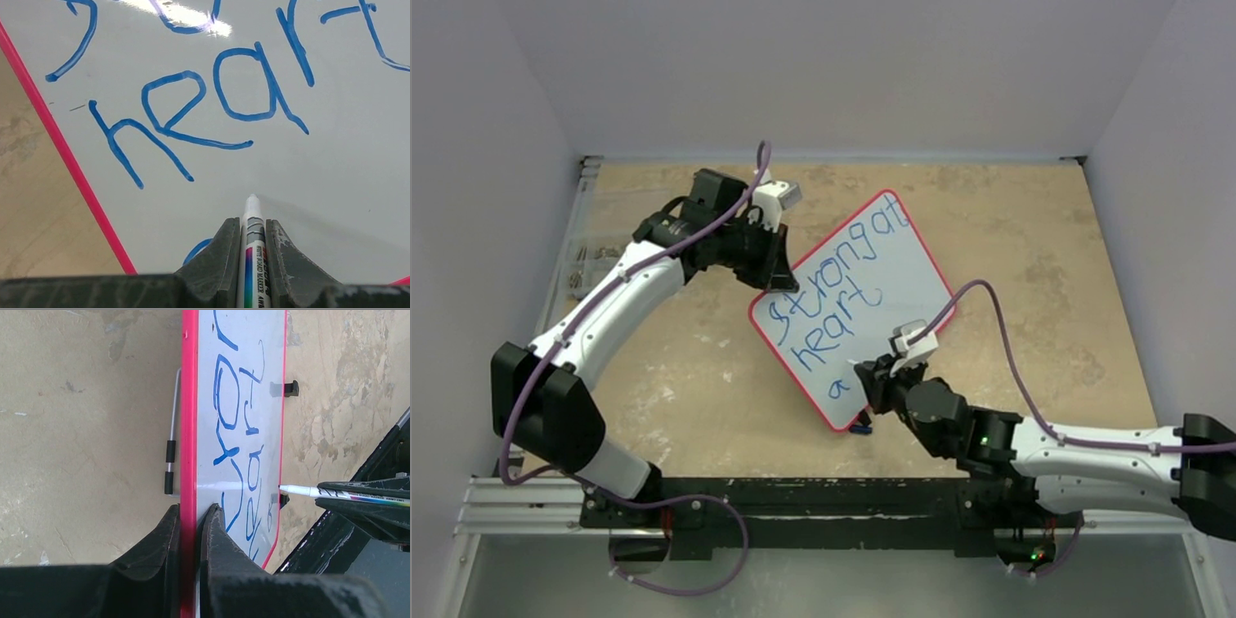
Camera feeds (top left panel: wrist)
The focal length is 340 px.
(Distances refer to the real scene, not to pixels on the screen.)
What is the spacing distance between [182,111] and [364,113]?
0.101 metres

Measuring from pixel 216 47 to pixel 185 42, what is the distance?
0.64 inches

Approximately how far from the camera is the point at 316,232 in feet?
0.638

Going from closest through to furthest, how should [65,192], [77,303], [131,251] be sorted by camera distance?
[77,303]
[131,251]
[65,192]

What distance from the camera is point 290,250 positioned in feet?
0.332

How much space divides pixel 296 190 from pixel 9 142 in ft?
1.232

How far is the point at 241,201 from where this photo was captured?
195 mm

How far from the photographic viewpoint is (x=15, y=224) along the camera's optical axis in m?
0.372

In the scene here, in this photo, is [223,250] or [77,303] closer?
[77,303]

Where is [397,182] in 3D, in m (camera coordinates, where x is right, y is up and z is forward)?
(0.113, -0.017, 0.186)

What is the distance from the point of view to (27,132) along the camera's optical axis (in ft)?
1.439

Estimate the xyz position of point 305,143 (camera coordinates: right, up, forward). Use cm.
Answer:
(5.7, 0.6, 18.8)

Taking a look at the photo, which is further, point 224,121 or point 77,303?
point 224,121

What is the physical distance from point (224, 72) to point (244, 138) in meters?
0.037

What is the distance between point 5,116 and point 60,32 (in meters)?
0.328

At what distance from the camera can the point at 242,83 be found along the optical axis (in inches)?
7.35

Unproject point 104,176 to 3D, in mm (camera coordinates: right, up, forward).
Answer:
(-55, -13, 200)

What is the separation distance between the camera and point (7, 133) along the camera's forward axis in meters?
0.450

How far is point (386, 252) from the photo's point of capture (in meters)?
0.193

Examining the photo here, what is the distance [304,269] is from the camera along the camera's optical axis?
0.085m

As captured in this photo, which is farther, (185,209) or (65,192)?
(65,192)

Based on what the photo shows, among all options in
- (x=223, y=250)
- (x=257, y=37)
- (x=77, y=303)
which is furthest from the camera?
(x=257, y=37)

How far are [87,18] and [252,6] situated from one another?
3.34 inches
